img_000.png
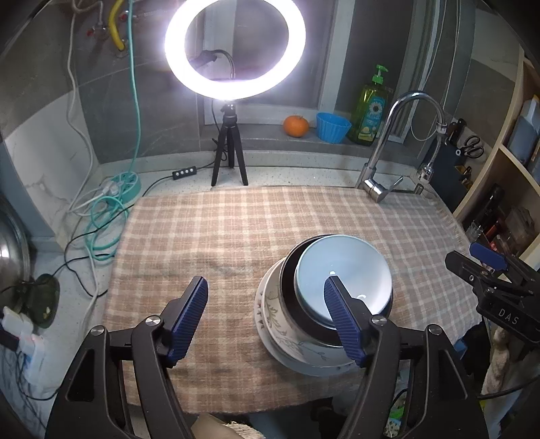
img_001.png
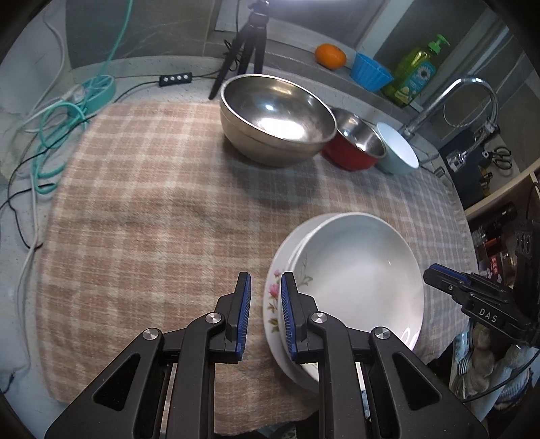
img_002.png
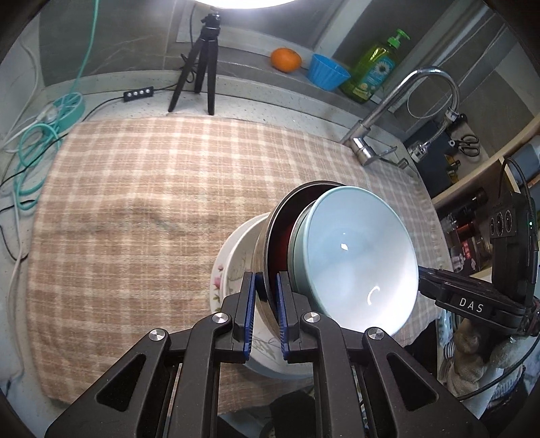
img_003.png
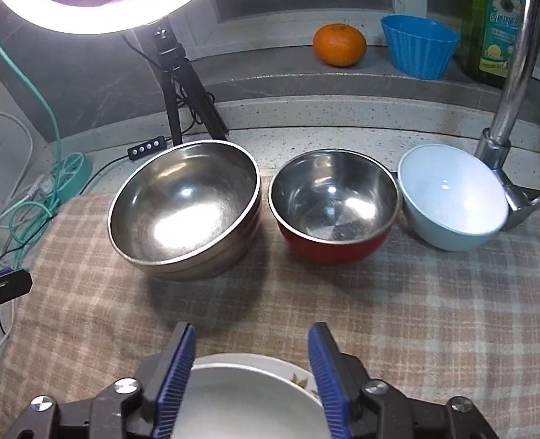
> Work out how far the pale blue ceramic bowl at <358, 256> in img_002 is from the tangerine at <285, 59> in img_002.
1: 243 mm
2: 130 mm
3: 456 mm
3: 456 mm
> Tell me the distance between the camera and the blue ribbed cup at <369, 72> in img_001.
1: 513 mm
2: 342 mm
2: 342 mm
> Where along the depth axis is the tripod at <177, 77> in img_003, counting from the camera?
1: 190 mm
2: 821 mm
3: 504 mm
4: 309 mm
4: 309 mm
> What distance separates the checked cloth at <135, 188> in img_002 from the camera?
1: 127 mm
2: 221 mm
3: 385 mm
2: 221 mm
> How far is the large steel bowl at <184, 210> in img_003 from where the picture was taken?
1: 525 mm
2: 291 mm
2: 291 mm
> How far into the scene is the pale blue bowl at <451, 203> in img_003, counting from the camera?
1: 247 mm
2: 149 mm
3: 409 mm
1: 247 mm
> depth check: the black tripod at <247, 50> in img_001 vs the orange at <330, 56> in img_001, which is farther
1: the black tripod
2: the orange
2: the orange
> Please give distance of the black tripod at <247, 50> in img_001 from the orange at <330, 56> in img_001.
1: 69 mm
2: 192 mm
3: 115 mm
2: 192 mm
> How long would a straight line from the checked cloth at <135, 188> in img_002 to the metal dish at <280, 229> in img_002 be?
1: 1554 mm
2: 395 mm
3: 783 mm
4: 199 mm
4: 199 mm
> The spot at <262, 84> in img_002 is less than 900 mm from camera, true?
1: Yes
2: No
1: Yes
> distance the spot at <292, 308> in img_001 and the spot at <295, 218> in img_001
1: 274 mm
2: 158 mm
2: 158 mm
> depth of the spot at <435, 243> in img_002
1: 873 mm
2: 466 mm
2: 466 mm
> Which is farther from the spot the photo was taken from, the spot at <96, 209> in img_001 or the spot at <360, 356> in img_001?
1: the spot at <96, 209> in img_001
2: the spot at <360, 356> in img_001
1: the spot at <96, 209> in img_001
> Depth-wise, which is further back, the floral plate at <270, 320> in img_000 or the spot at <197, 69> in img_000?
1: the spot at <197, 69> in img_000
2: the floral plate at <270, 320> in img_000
1: the spot at <197, 69> in img_000
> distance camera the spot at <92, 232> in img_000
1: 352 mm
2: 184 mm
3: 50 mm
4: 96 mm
1: 352 mm
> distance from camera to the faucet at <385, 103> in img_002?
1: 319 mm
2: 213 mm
1: 319 mm
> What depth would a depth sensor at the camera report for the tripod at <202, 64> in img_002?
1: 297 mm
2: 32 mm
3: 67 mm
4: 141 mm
1: 297 mm
